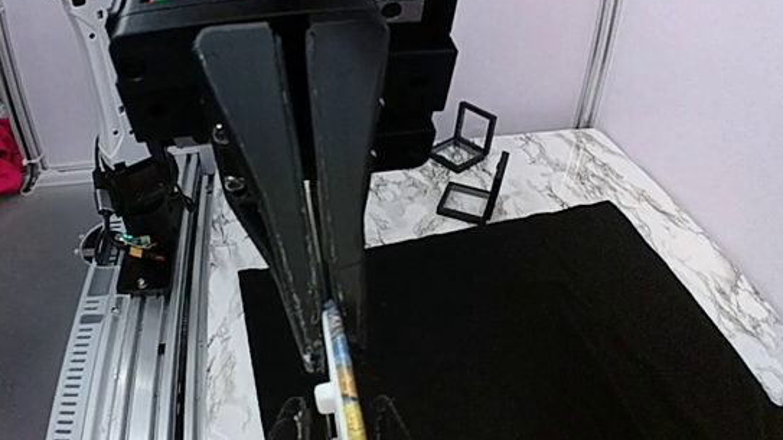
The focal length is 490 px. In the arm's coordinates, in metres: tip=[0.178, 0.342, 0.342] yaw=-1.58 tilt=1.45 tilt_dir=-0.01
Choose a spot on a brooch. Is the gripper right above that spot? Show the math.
Brooch: pixel (345, 388)
Spot straight below the gripper: (336, 417)
Gap right in the image ≈ 0.002 m
Gap up in the image ≈ -0.007 m (measured parallel to the ground, though from here the point appears above the landing spot)
Image right, in the arm's axes = (cos(yaw), sin(yaw)) = (cos(-1.58), sin(-1.58)) = (-0.009, -1.000)
Image up, in the arm's axes = (-sin(yaw), cos(yaw)) = (1.000, -0.009)
Move = gap right · image right + gap up · image up = 0.002 · (-0.009, -1.000) + (-0.007) · (1.000, -0.009) = (-0.007, -0.002) m
Goal = tip + move = (0.178, 0.342) + (-0.007, -0.002) = (0.171, 0.340) m
Distance to move = √((-0.007)² + (-0.002)²) = 0.007 m
Lined up (within 0.02 m)? 0.007 < 0.02, so yes
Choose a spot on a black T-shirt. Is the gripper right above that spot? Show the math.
Black T-shirt: pixel (561, 367)
Spot straight below the gripper: (336, 417)
Gap right in the image ≈ 0.228 m
Gap up in the image ≈ 0.204 m
Image right, in the arm's axes = (cos(yaw), sin(yaw)) = (cos(-1.58), sin(-1.58)) = (-0.009, -1.000)
Image up, in the arm's axes = (-sin(yaw), cos(yaw)) = (1.000, -0.009)
Move = gap right · image right + gap up · image up = 0.228 · (-0.009, -1.000) + 0.204 · (1.000, -0.009) = (0.202, -0.230) m
Goal = tip + move = (0.178, 0.342) + (0.202, -0.230) = (0.380, 0.112) m
Distance to move = √(0.202² + (-0.230)²) = 0.306 m
Lined up (within 0.02 m)? 0.306 ≥ 0.02, so no
